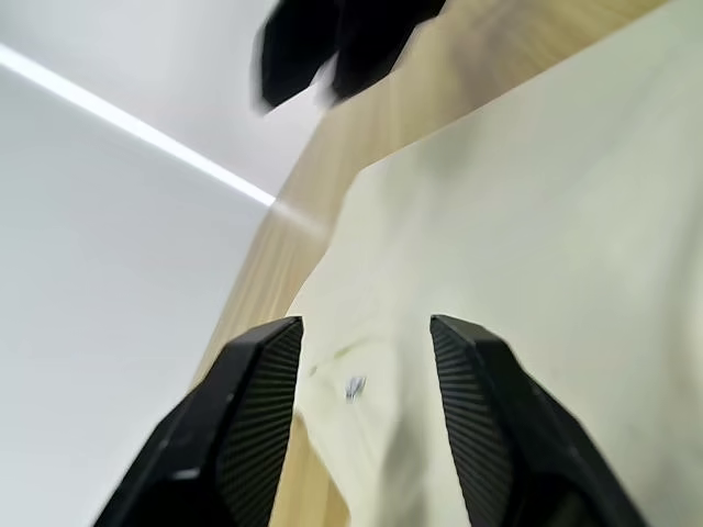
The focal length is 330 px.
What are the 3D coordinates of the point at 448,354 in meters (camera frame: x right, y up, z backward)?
(0.023, -0.017, -0.084)

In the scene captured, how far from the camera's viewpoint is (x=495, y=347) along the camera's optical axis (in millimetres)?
70

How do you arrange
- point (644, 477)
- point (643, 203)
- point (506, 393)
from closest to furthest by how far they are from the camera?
point (506, 393) < point (644, 477) < point (643, 203)

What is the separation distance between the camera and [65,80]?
0.777 m

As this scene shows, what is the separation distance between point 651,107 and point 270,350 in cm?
20.1

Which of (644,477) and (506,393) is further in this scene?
(644,477)

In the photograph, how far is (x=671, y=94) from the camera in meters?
0.147

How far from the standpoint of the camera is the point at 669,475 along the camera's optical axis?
95 mm

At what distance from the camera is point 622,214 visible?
5.54 inches

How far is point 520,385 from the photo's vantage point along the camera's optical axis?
63mm

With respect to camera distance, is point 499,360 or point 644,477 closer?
point 499,360

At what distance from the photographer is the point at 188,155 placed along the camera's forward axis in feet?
2.887

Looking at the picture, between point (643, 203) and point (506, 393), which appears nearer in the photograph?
point (506, 393)

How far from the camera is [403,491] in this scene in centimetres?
15.4

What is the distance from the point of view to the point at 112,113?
0.815 m

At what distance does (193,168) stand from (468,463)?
990 mm

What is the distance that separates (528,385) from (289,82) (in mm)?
171

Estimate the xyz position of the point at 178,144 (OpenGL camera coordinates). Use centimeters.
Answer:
(-46.1, 36.7, -86.7)

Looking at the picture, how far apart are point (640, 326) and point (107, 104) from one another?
109.4 centimetres

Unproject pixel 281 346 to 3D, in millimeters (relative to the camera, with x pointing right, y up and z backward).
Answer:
(-18, -15, -82)

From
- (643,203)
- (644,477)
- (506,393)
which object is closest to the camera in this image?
(506,393)

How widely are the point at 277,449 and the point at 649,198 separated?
169mm

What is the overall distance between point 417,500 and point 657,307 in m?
0.123
